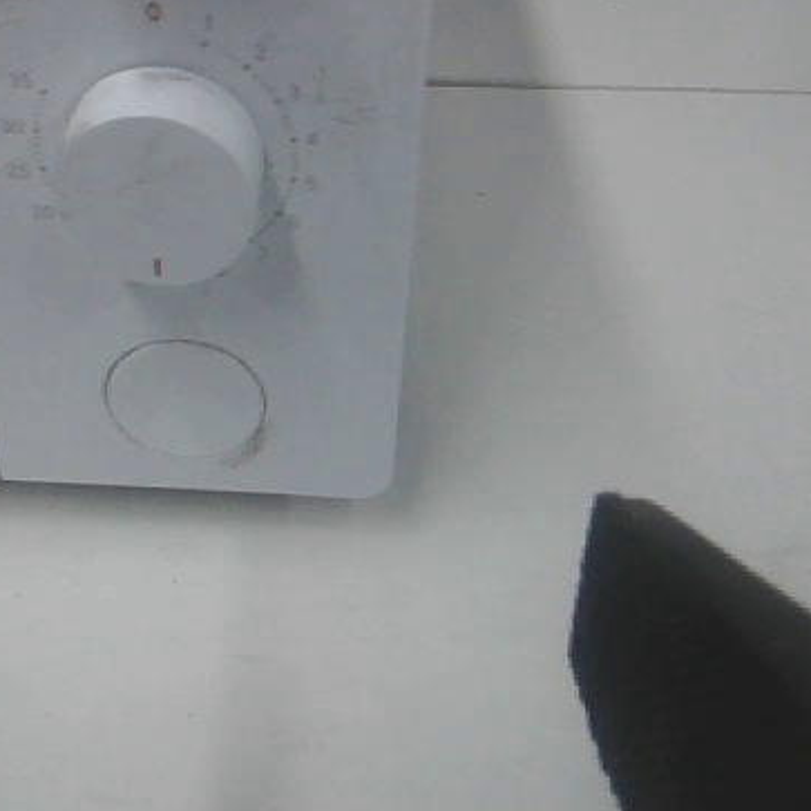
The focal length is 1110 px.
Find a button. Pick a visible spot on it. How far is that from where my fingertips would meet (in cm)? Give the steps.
Where the fingertips would meet: at (261, 579), depth ≈ 12.0 cm
Button: at (188, 398), depth ≈ 24.5 cm
Ahead = object depth − fingertip depth = 24.5 − 12.0 = 12.5 cm
Right of the fingertips ≈ -1.6 cm
Down from the fingertips ≈ -0.7 cm
Straight-line distance = √(ahead² + right² + down²) = √(12.5² + (-1.6)² + (-0.7)²) = 12.6 cm
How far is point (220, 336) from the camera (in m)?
0.234
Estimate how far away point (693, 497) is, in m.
0.287
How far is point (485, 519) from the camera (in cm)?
28.0
